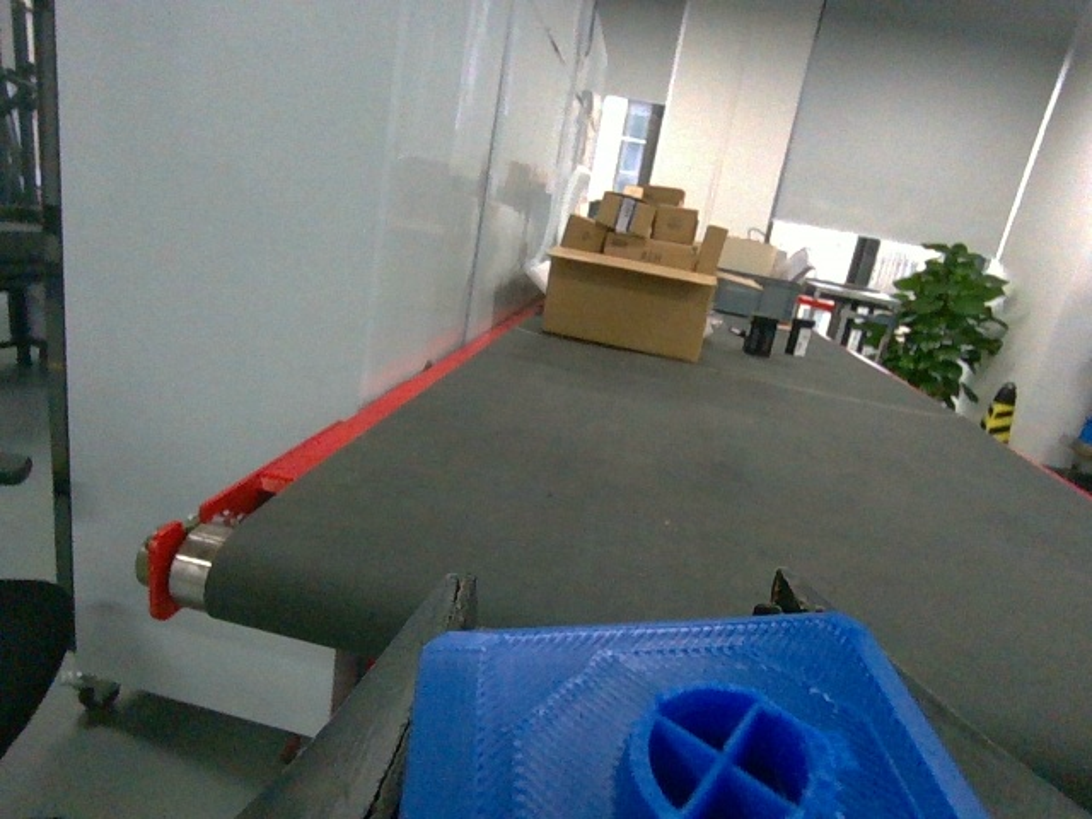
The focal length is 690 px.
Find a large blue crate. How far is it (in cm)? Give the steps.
Location: (760, 717)
Edge pixels: (413, 716), (922, 716)
Apparent size = 922 - 413 = 509 px
Actual size ~ 4.7 cm
Distance = focal length * actual size / apparent size = 690 * 4.7 / 509 = 6.4 cm
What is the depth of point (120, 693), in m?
1.468
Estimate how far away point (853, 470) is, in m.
1.205
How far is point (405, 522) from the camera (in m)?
0.738
